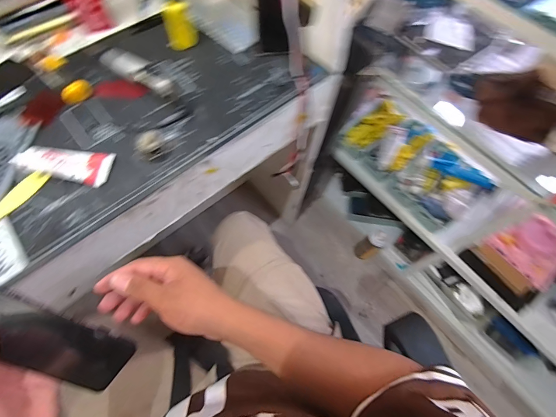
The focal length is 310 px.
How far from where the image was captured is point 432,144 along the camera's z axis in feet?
3.262

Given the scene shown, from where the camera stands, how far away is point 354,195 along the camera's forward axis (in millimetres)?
1242

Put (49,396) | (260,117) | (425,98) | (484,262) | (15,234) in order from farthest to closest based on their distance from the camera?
(425,98) > (484,262) > (260,117) > (15,234) > (49,396)

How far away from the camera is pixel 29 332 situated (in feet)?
1.118

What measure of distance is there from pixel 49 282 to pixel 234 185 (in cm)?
91.0

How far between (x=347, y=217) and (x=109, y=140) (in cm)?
95.3

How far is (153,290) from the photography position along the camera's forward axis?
31.3 centimetres

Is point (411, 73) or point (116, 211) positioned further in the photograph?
point (411, 73)

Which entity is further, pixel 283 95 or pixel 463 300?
pixel 463 300

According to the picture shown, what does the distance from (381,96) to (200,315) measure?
1.024 m

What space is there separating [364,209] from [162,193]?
35.62 inches

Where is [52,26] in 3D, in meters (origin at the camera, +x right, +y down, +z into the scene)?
(-0.409, -0.330, 0.517)

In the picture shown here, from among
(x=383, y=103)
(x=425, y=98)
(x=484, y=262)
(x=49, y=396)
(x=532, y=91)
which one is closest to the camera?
(x=49, y=396)

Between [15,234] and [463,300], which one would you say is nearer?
[15,234]

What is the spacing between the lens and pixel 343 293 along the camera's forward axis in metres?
1.181

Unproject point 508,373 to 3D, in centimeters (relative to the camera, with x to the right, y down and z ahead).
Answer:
(74.7, 53.4, 108.9)

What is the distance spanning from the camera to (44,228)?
15.56 inches

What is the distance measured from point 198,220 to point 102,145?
0.827m

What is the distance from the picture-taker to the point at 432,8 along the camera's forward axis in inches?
33.99

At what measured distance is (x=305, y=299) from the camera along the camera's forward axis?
1.822 feet

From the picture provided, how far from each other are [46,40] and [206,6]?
303mm

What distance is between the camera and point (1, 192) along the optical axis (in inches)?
15.95

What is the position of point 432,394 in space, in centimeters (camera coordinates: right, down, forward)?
(13.7, 16.6, 29.7)
